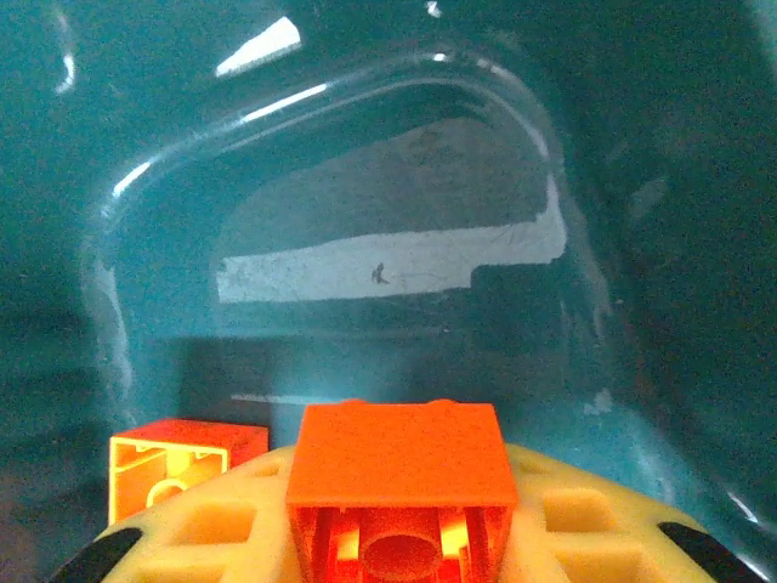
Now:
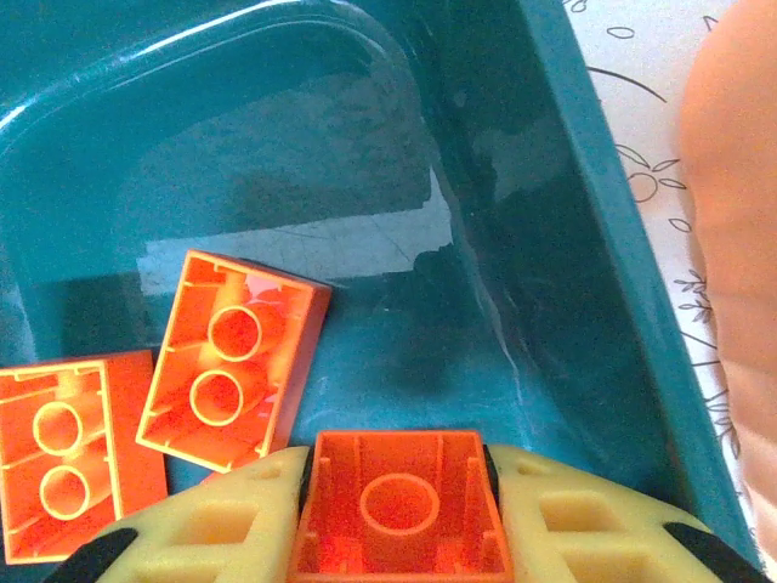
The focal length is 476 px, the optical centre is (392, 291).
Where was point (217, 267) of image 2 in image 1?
moved
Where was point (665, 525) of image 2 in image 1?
on the gripper
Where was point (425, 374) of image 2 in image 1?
hidden
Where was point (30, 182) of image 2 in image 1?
[144, 236]
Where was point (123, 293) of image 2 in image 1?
[225, 354]
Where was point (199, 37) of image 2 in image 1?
[319, 95]
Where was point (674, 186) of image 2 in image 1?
out of view
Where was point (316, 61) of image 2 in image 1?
[439, 122]
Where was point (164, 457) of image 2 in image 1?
hidden
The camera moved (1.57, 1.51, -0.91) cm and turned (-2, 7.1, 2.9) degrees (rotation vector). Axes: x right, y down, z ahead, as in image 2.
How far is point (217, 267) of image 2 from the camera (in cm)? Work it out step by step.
In image 1: it moved, so can't triangulate
Depth ≈ 11.6 cm
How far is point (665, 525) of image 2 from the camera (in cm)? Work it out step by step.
In image 1: it moves with the camera, so can't triangulate
Depth ≈ 6.1 cm
